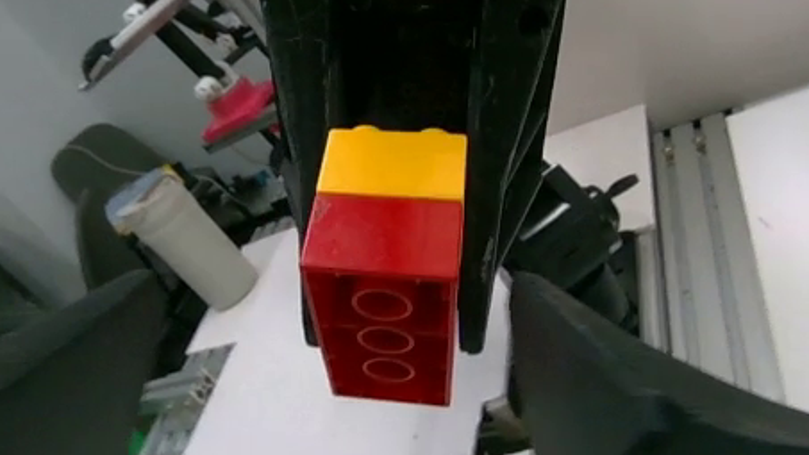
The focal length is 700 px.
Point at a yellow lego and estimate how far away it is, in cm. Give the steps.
Position in the image: (372, 163)
Opposite edges: (323, 158), (464, 166)
Size in pixels = √((464 - 323)² + (166 - 158)²) = 141 px
Actual size ≈ 3.1 cm
Distance from the camera = focal length · actual size / size in pixels = 700 · 3.1 / 141 = 15.4 cm
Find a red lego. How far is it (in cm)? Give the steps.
Position in the image: (381, 256)
Opposite edges: (307, 294), (455, 303)
Size in pixels = √((455 - 307)² + (303 - 294)²) = 148 px
Actual size ≈ 3.0 cm
Distance from the camera = focal length · actual size / size in pixels = 700 · 3.0 / 148 = 14.2 cm
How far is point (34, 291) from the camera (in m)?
2.87
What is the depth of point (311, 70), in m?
0.18
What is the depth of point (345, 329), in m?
0.15
